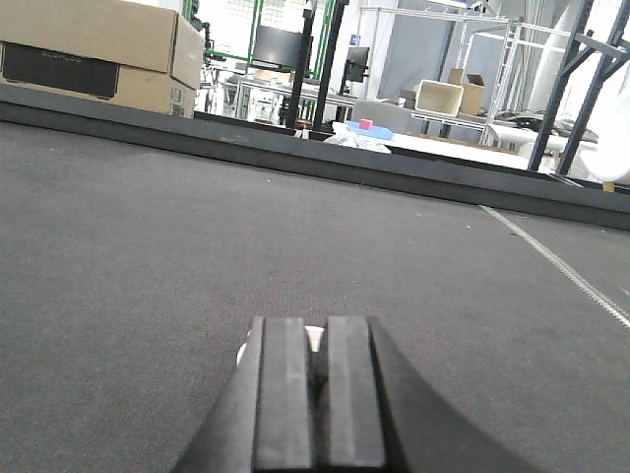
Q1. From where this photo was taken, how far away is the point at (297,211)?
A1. 32.2 in

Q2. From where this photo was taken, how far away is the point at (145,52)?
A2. 41.2 in

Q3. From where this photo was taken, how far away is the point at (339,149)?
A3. 42.4 in

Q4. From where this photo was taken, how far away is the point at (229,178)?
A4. 37.1 in

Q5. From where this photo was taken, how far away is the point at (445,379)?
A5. 16.4 in

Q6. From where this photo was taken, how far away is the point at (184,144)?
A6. 42.3 in

